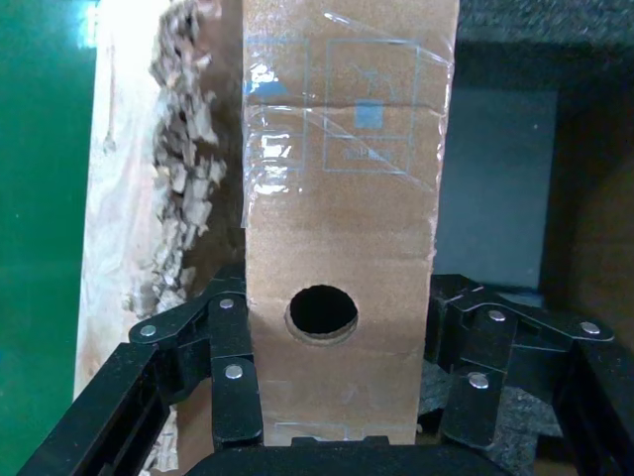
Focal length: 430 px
Operator: Is the spot at column 484, row 207 farther from the camera than the spot at column 323, row 67, or is it the other way around?
Robot: Of the spot at column 484, row 207 and the spot at column 323, row 67, the one farther from the camera is the spot at column 484, row 207.
Operator: Nearer to camera: the spot at column 233, row 205, or the spot at column 272, row 80?
Robot: Between the spot at column 233, row 205 and the spot at column 272, row 80, the one closer to the camera is the spot at column 272, row 80.
Operator: Please determine how far apart the spot at column 484, row 207 and the box located at column 343, row 198 are.
Robot: Going straight from the spot at column 484, row 207 to the box located at column 343, row 198 covers 0.326 metres.
Operator: Work out how far the spot at column 294, row 392 is from the spot at column 233, row 205.
Robot: The real-world distance between the spot at column 294, row 392 and the spot at column 233, row 205 is approximately 0.110 metres.
